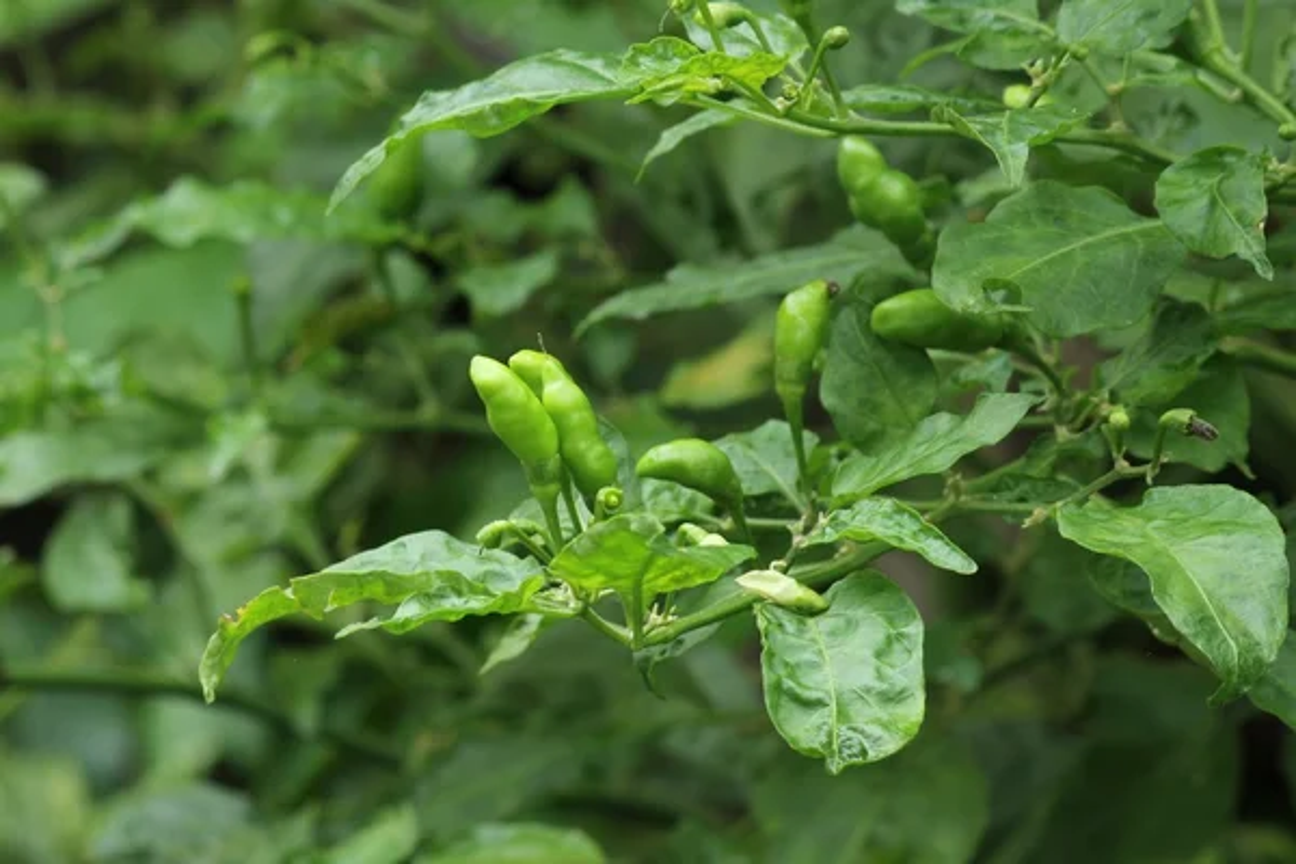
Input: Would you mind estimating how wide the small unripe chili @ (577, 433) is?
Output: 0.8 cm
Input: gripper aperture needed for the green chili pepper @ (800, 355)?
Output: 0.9 cm
Input: Can you tell how far the green chili pepper @ (800, 355) is from the camera?
Output: 52.4 cm
Input: Along the viewing direction, how far away is the glossy wet leaf @ (385, 579)?
Output: 47.1 cm
